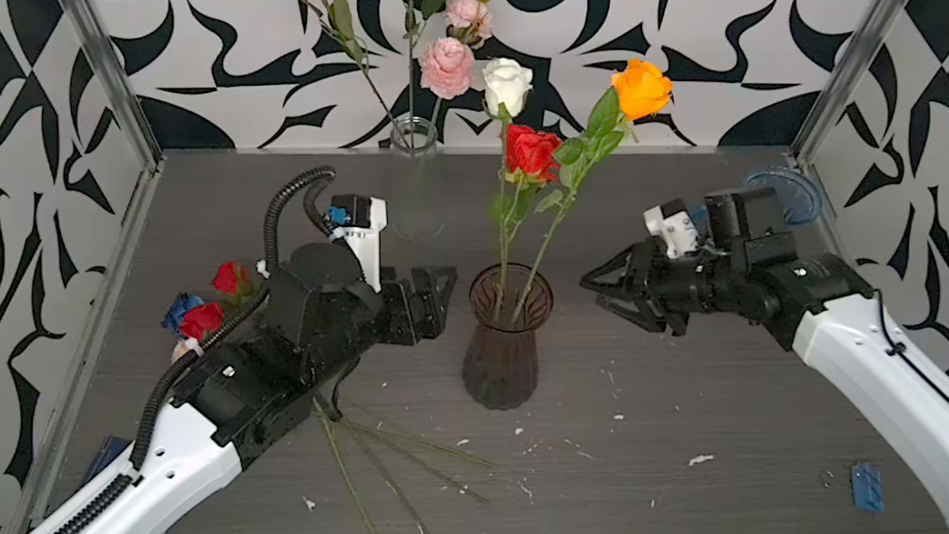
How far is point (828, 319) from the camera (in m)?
0.54
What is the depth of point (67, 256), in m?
1.03
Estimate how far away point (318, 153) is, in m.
1.24
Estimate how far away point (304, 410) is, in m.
0.55
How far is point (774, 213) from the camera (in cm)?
63.5
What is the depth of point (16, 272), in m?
0.92
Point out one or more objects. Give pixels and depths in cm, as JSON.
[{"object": "dark red glass vase", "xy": [501, 367], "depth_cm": 94.6}, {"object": "clear glass vase", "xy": [417, 200], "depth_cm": 106.2}]
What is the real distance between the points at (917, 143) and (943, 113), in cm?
6.8
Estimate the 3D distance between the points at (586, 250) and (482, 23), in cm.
34.1
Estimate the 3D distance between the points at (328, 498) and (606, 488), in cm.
34.7
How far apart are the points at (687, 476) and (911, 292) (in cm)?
43.6
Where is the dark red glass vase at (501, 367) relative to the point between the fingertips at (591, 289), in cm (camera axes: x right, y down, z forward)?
-9.4, 12.1, 14.5
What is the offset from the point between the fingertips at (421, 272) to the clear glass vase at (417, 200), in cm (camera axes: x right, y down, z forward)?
-1.9, -8.6, 32.1
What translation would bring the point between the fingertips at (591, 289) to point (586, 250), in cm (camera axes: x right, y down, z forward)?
-0.6, -4.5, 0.2
